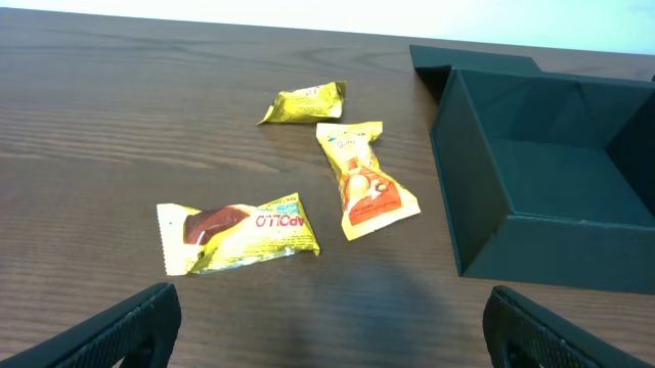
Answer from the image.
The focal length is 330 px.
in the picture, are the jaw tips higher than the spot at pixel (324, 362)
Yes.

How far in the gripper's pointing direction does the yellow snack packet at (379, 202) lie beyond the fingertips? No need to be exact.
Roughly 169 millimetres.

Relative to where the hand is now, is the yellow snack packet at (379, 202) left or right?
right

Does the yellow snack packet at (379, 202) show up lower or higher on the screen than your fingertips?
Higher.

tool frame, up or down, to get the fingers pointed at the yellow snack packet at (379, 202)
Down.

